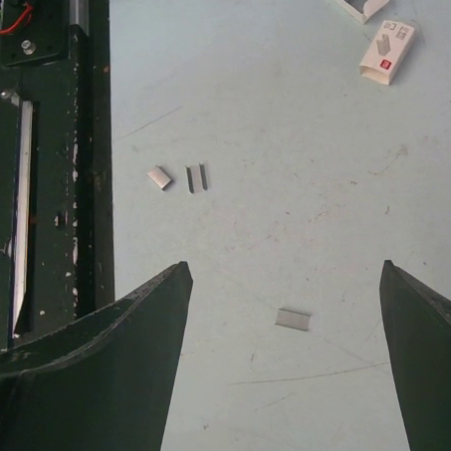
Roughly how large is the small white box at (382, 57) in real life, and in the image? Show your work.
Real span ~ 5.7 cm
Endpoints: (371, 79), (402, 23)
Span in pixels = sqrt((402 - 371)**2 + (79 - 23)**2) = 64 px
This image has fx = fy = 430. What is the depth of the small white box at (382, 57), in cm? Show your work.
Depth = focal length * real span / span in pixels = 430 * 5.7 / 64 = 38.3 cm
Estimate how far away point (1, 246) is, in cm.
38.9
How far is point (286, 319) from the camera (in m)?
0.349
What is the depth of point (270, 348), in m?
0.344
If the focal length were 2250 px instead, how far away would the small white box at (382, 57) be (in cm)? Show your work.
Depth = focal length * real span / span in pixels = 2250 * 5.7 / 64 = 200.4 cm
